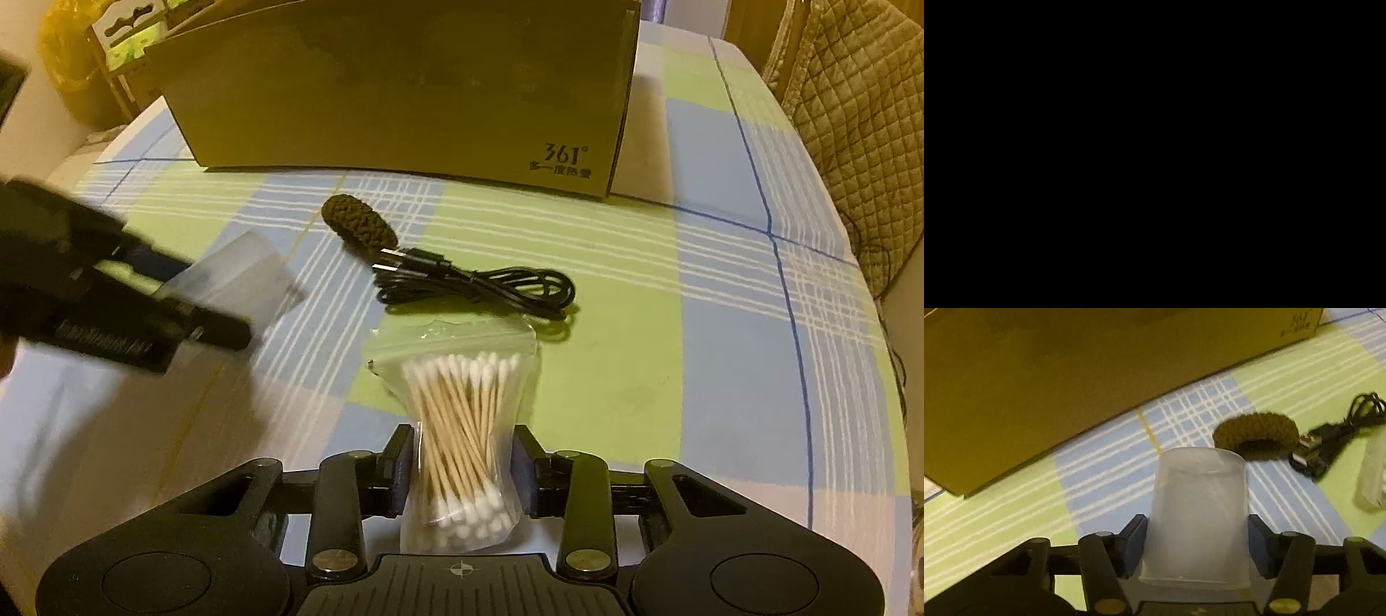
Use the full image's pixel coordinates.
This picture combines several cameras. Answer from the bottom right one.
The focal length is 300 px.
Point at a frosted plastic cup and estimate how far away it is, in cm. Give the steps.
Position in the image: (1197, 515)
Edges: (1150, 514), (1247, 521)
Span in pixels = sqrt((1247 - 1150)^2 + (521 - 514)^2) = 97 px
True span: about 4.6 cm
Distance = focal length * true span / span in pixels = 300 * 4.6 / 97 = 14.2 cm
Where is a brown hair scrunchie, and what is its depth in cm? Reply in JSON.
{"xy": [1256, 434], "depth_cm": 16.6}
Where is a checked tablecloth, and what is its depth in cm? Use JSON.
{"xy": [1346, 382], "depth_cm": 22.6}
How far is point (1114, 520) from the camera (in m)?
0.169
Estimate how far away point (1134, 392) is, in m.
0.192
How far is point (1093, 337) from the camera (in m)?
0.138
